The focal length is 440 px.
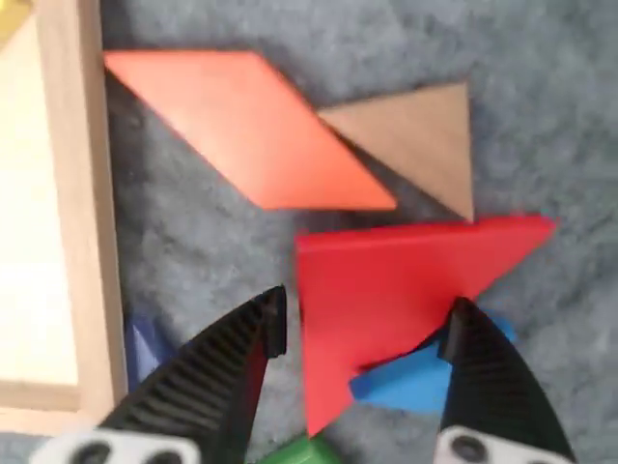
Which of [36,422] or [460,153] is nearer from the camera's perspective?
[460,153]

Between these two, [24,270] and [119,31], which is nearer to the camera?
[119,31]

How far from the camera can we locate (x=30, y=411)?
0.130 m

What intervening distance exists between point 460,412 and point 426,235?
0.041m

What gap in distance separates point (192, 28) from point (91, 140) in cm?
3.4

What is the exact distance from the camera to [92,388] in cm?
12.3

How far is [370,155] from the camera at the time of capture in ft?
0.355

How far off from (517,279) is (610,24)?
0.065 meters

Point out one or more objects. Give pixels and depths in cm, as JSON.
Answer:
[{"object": "tray", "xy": [72, 193], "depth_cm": 10.5}, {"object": "red triangle", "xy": [386, 280], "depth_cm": 11.5}]

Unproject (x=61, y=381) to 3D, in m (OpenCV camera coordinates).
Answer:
(-0.075, 0.048, 0.136)

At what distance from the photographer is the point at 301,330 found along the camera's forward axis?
0.123 meters

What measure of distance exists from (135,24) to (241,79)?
2.8 centimetres

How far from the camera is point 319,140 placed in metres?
0.100

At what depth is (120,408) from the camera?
0.269 feet

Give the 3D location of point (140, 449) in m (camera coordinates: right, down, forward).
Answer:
(-0.026, 0.036, 0.071)

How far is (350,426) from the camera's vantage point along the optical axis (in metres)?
0.145

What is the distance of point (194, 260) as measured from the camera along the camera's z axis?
123mm
